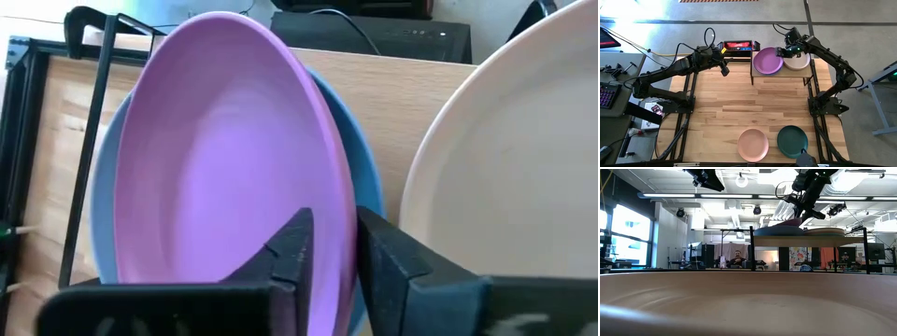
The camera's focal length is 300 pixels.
range offset the surface at (121, 149) behind the blue plate seen at (368, 187): 6.5 centimetres
camera-to-surface at (345, 240) distance: 9.0 centimetres
closer to viewer the surface at (146, 259) vs the surface at (513, 143): the surface at (513, 143)
camera range to the surface at (328, 214): 12.3 centimetres
viewer distance to the surface at (254, 128): 15.8 centimetres
est. distance the surface at (345, 240) to the blue plate seen at (368, 187): 4.9 centimetres
camera range to the surface at (310, 165): 13.2 centimetres
the surface at (146, 259) ↔ the surface at (254, 128) distance: 12.4 centimetres
